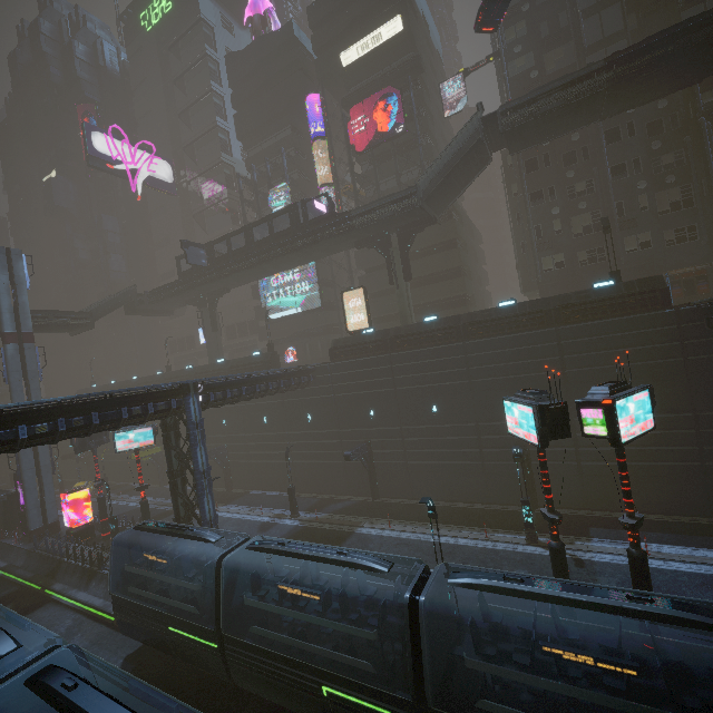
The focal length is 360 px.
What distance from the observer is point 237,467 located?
126 ft

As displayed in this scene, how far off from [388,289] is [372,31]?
1096 inches

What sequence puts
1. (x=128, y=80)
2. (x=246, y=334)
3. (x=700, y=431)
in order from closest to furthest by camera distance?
(x=700, y=431) → (x=246, y=334) → (x=128, y=80)

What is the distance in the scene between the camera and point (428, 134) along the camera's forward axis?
128 ft

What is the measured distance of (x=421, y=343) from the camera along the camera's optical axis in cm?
2828

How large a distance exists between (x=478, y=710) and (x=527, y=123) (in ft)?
102

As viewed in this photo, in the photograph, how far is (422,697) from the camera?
10266 millimetres

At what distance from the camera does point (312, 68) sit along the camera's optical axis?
47.2 m

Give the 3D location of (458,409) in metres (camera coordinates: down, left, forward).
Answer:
(3.97, -7.65, 26.75)

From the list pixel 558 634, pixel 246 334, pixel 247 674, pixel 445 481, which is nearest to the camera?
pixel 558 634

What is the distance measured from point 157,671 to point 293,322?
118 feet

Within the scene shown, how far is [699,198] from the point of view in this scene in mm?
27344

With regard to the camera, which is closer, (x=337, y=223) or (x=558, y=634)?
(x=558, y=634)

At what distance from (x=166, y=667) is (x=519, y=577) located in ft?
56.7

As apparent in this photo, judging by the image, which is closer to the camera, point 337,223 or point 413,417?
point 413,417

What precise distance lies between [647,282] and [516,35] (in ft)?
87.5

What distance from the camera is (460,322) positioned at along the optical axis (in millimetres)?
26906

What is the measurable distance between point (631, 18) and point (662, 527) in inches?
1526

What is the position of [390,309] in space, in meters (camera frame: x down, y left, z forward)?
(-5.35, -3.84, 40.28)

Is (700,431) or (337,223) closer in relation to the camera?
(700,431)

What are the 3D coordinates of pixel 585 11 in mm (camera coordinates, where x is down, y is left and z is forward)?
(-28396, -18854, 29359)

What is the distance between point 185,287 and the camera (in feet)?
139

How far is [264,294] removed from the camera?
4894 cm
